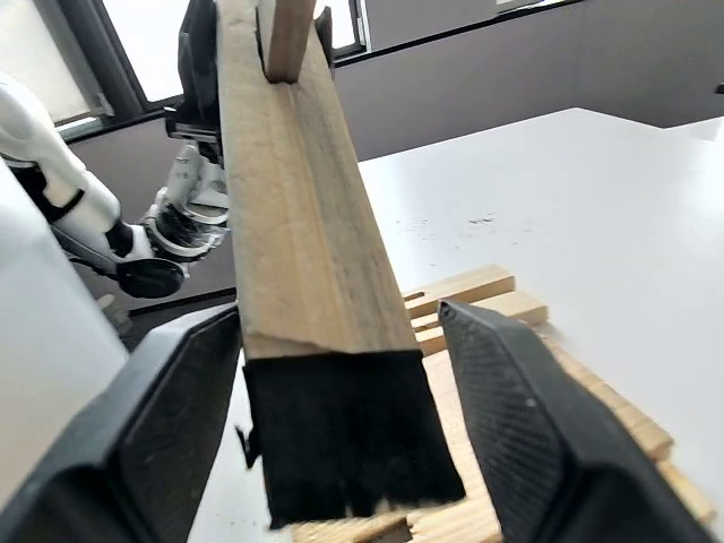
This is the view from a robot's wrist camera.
whats closer to the camera the point at (204, 191) or the point at (442, 247)

The point at (204, 191)

I'm wondering how far the point at (132, 250) is from the point at (657, 181).

26.6 inches

Between the point at (572, 296) and the point at (663, 462), how far is it?

6.9 inches

Now find how far the point at (707, 206) is from the point at (204, 191).

22.4 inches

Checking: how far is the point at (657, 181) from my camera right now?

18.3 inches

Going by depth from the camera, is the point at (132, 250) the nearer one relative to the point at (663, 462)?

No

does the point at (572, 296) sit further than 30 inches away from the lens

No

